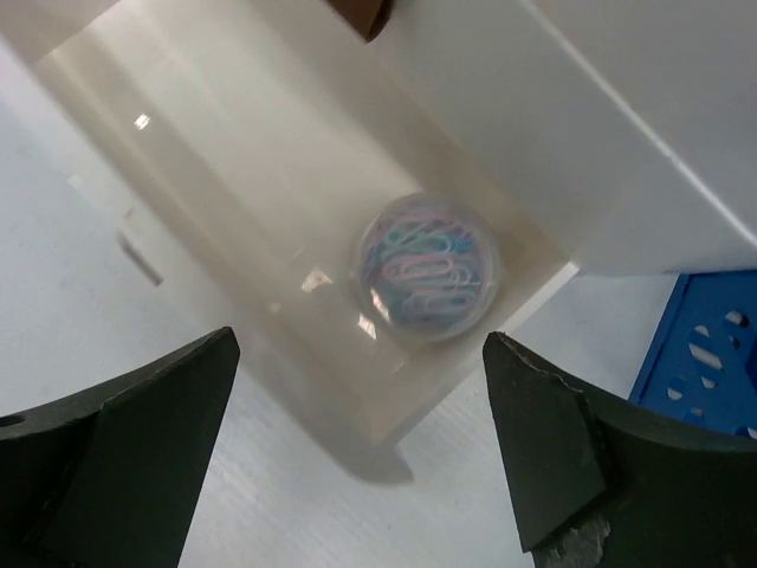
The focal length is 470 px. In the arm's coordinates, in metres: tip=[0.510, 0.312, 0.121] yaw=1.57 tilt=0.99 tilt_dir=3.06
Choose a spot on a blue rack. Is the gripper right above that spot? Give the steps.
Blue rack: at (698, 378)
Where the gripper would land: (345, 339)
Offset right in the picture ≈ 0.171 m
Offset up in the picture ≈ -0.017 m
Picture right, in the arm's axes = (cos(yaw), sin(yaw)) = (cos(1.57), sin(1.57)) = (0.001, 1.000)
Picture up, in the arm's axes = (-sin(yaw), cos(yaw)) = (-1.000, 0.001)
Move = offset right × picture right + offset up × picture up = 0.171 × (0.001, 1.000) + (-0.017) × (-1.000, 0.001) = (0.017, 0.171) m
Target = tip + move = (0.510, 0.312) + (0.017, 0.171) = (0.527, 0.483) m
Length of the move = √(0.017² + 0.171²) = 0.172 m
Lined up (within 0.02 m)? 0.172 ≥ 0.02, so no
